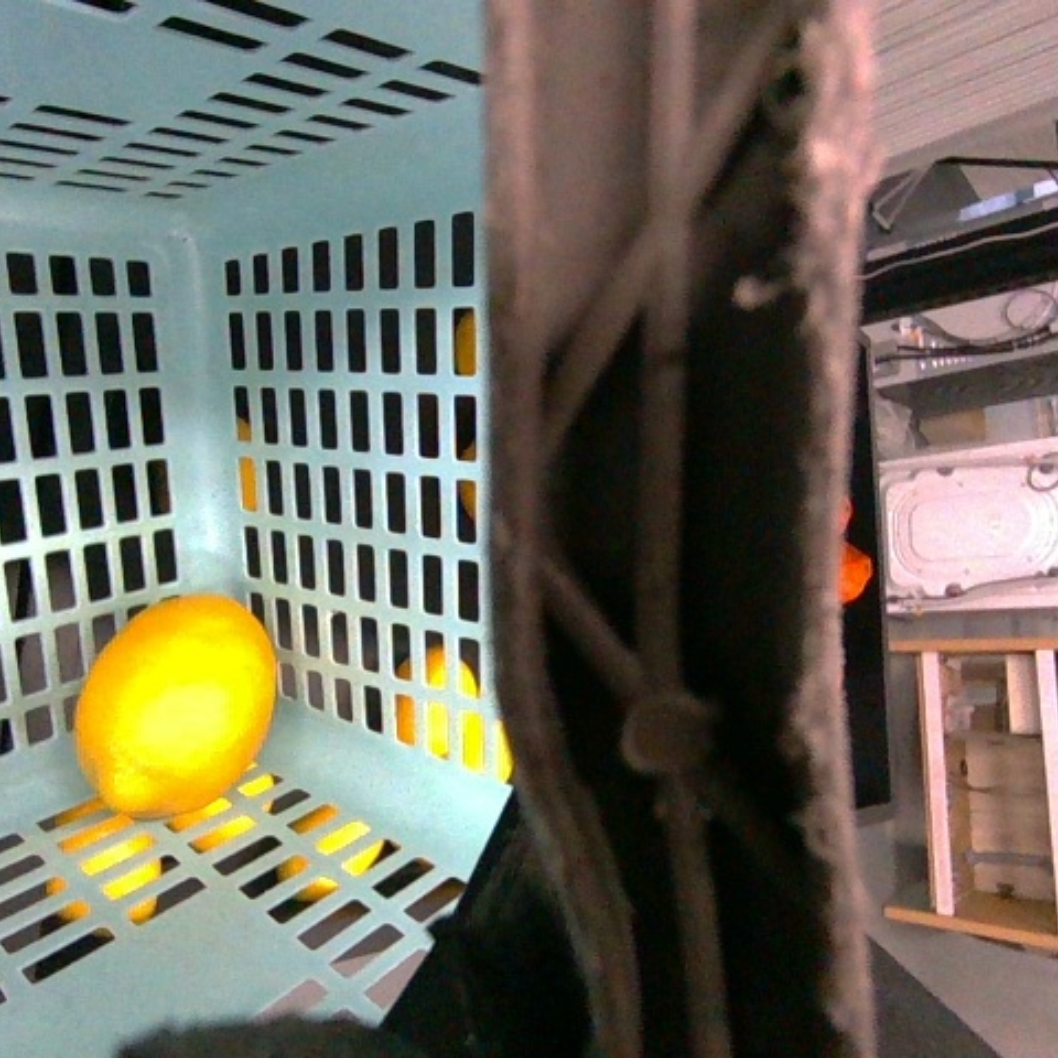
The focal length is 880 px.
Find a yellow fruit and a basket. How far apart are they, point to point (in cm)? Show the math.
Yellow fruit: at (179, 693), depth ≈ 29.2 cm
Basket: at (150, 276), depth ≈ 29.4 cm
Difference across the image ≈ 14.0 cm
Depth difference = 29.4 - 29.2 = 0.2 cm
Total distance = sqrt(difference across the image^2 + depth difference^2) = sqrt(14.0^2 + 0.2^2) = 14.0 cm
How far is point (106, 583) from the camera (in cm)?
31.9
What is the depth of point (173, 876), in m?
0.276
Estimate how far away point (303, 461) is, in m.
0.316
